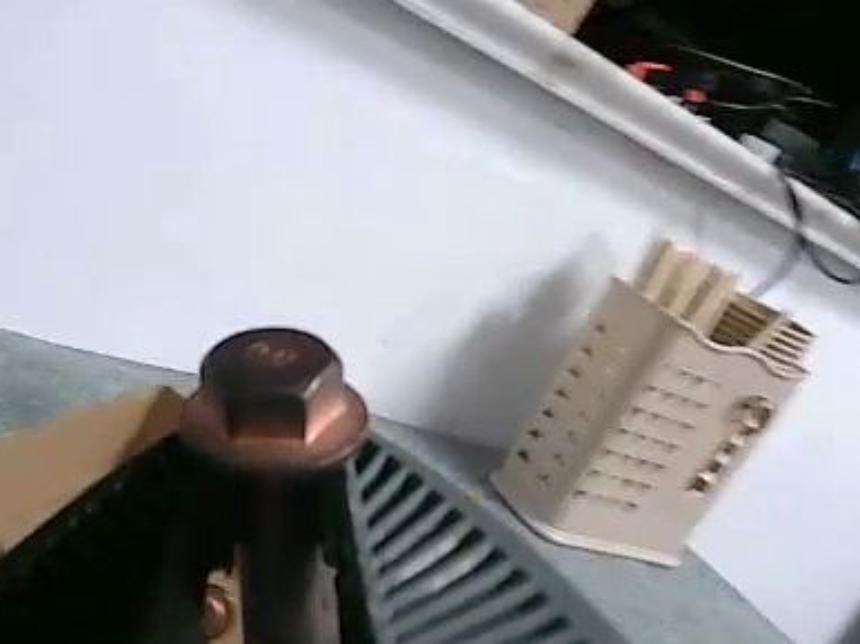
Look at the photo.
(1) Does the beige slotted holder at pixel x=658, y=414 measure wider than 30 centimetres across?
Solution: no
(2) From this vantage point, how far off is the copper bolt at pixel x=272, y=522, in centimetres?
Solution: Close to 11.4 centimetres.
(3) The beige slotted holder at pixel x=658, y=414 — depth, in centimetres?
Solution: Roughly 61.0 centimetres.
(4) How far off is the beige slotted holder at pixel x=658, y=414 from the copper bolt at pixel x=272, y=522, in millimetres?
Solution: Around 544 millimetres, point to point.
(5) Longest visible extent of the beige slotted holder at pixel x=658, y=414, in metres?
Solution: 0.198 metres or so.
